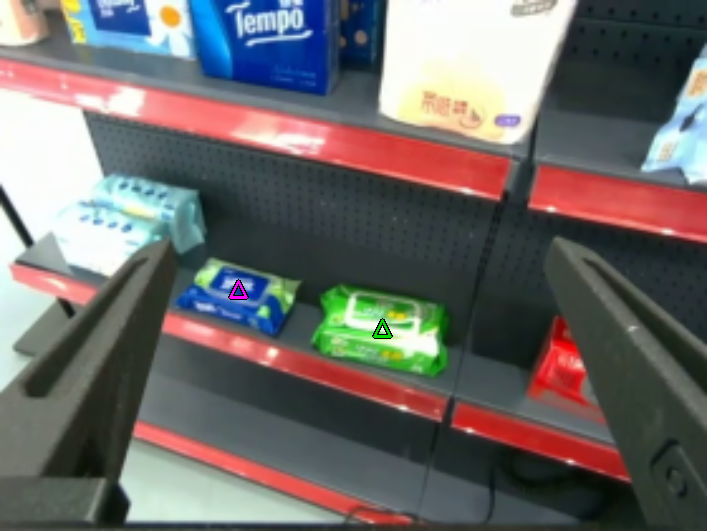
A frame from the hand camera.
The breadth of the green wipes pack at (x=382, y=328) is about 10.9cm.
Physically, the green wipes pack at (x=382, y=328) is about 17.4cm in length.
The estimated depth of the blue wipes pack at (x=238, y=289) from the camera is 76.6cm.
